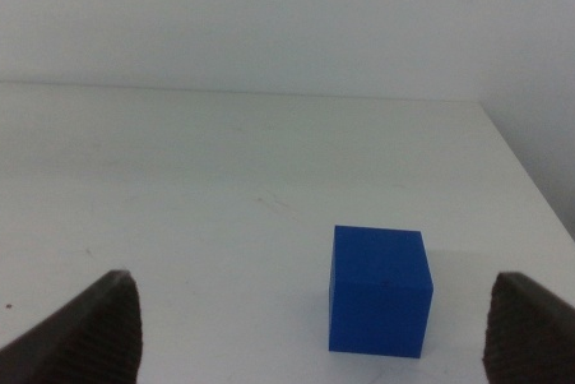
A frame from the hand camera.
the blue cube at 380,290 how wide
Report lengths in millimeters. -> 51 mm
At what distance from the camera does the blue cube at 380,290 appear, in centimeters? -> 28.6 cm
